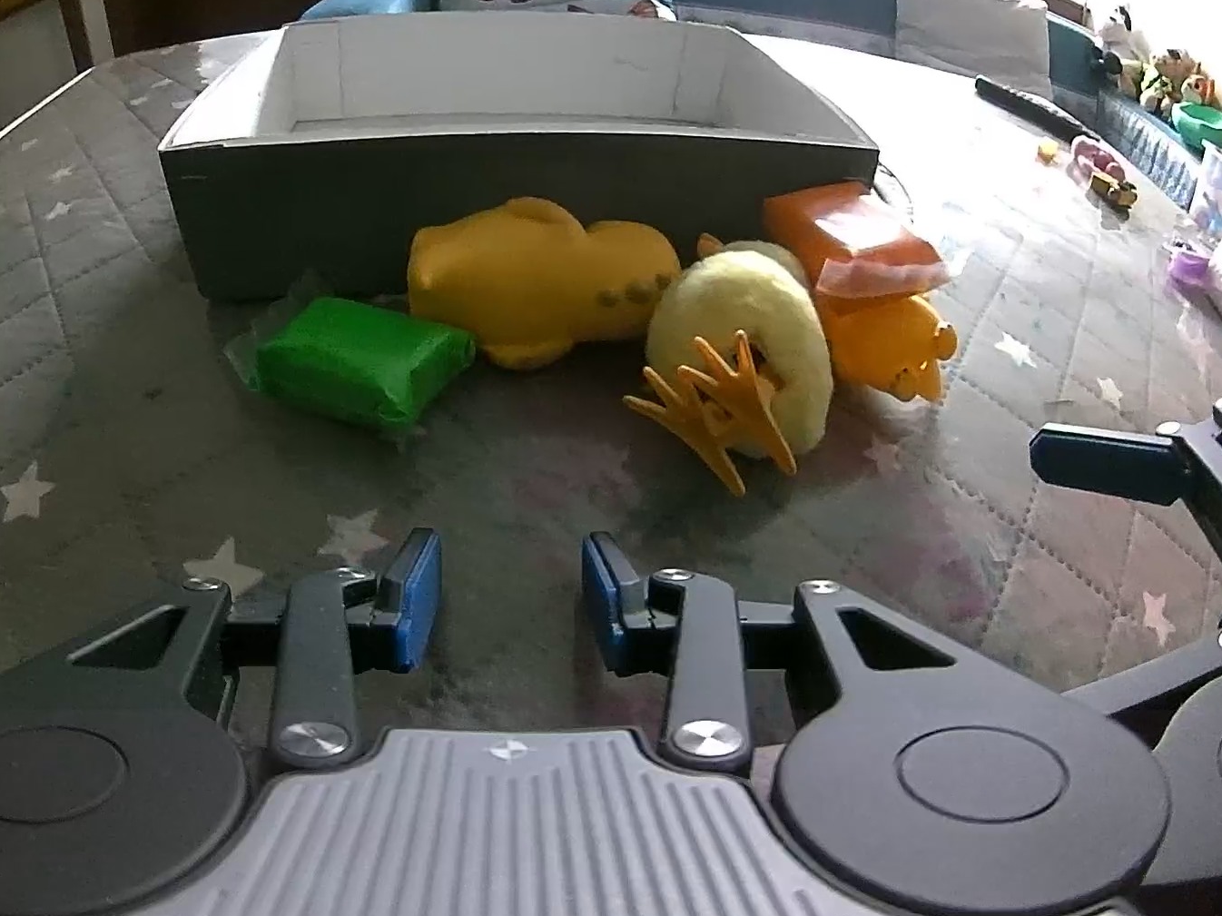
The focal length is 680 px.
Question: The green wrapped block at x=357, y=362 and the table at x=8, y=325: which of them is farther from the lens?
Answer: the table

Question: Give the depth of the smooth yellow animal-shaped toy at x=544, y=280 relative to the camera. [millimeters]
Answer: approximately 211 millimeters

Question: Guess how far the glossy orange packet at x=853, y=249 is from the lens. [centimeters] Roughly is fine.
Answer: approximately 19 centimeters

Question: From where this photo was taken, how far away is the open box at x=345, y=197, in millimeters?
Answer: approximately 227 millimeters

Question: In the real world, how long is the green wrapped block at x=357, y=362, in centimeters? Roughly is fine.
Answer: approximately 6 centimeters

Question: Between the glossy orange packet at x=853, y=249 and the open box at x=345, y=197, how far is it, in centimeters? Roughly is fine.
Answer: approximately 17 centimeters

